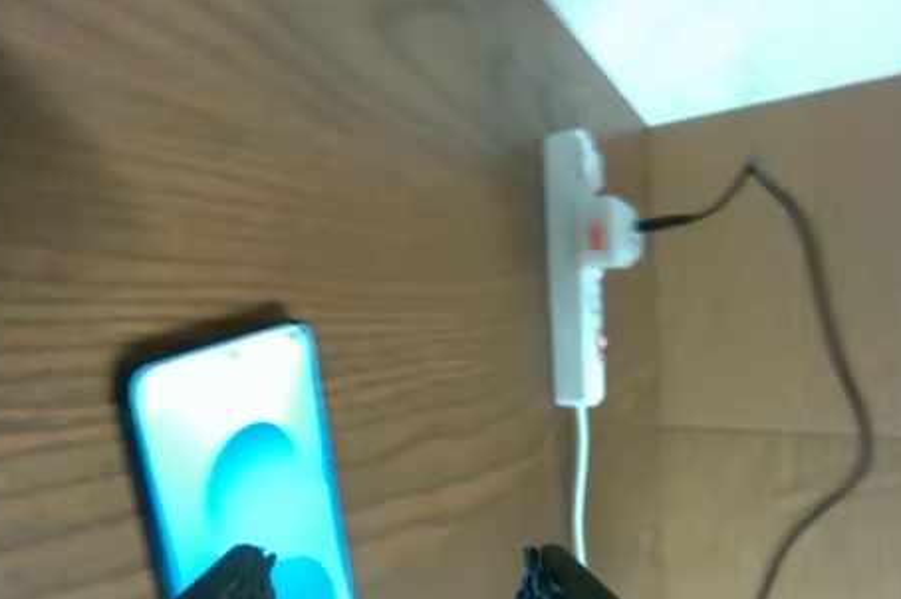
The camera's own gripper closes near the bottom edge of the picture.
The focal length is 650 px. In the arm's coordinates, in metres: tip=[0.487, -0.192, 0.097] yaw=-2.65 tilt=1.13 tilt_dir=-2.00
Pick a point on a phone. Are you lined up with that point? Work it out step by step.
Phone: pixel (223, 401)
Going straight down, the gripper lands at: (12, 525)
Gap right in the image ≈ 0.054 m
Gap up in the image ≈ 0.030 m
Image right, in the arm's axes = (cos(yaw), sin(yaw)) = (cos(-2.65), sin(-2.65)) = (-0.882, -0.472)
Image up, in the arm's axes = (-sin(yaw), cos(yaw)) = (0.472, -0.882)
Move = gap right × image right + gap up × image up = 0.054 × (-0.882, -0.472) + 0.030 × (0.472, -0.882) = (-0.033, -0.052) m
Goal = tip + move = (0.487, -0.192) + (-0.033, -0.052) = (0.454, -0.244) m
Length of the move = √((-0.033)² + (-0.052)²) = 0.062 m
Lined up (within 0.02 m)? 0.062 ≥ 0.02, so no
